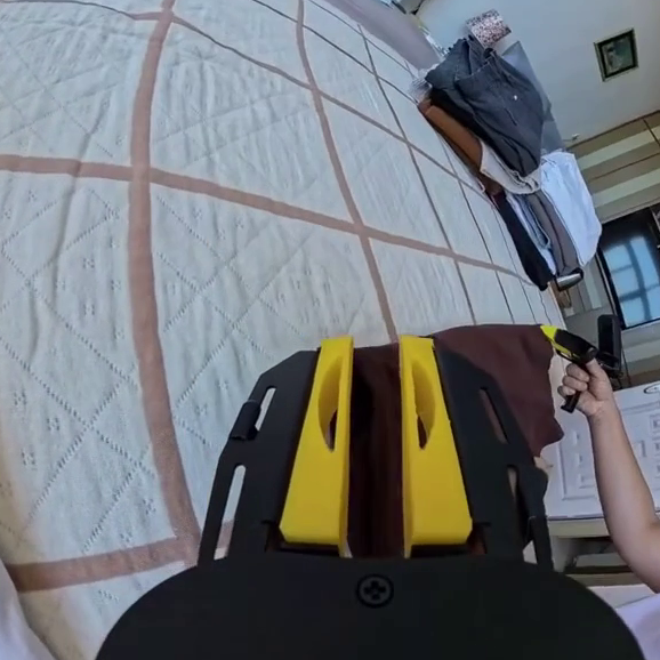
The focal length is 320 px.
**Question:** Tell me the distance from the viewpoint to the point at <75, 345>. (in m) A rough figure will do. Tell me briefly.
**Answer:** In this image, the depth of the point at <75, 345> is roughly 0.13 m.

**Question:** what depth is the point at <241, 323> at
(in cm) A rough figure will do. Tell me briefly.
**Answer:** The z-distance from the camera to the point at <241, 323> is 20 cm.

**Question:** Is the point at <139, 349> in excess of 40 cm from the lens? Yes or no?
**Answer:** No

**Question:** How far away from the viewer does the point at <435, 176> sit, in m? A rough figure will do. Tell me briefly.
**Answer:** The estimated depth of the point at <435, 176> from the camera is 0.52 m.

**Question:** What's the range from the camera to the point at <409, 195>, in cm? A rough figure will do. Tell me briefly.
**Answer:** Seen from the camera, the point at <409, 195> lies at a depth of 42 cm.

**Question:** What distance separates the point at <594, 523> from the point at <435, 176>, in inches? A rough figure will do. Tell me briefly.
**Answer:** The straight-line distance between the point at <594, 523> and the point at <435, 176> is 114 in.

